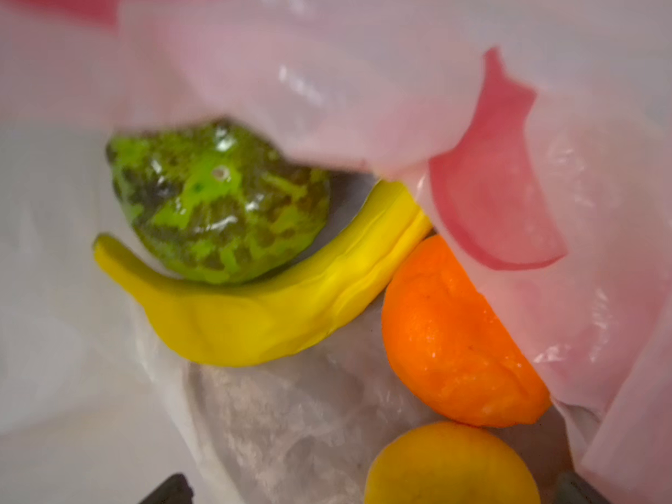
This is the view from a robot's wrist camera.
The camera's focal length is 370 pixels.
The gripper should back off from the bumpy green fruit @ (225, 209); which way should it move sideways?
right
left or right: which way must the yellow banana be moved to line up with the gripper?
right
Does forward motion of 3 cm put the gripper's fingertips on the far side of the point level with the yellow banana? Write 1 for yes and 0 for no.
0
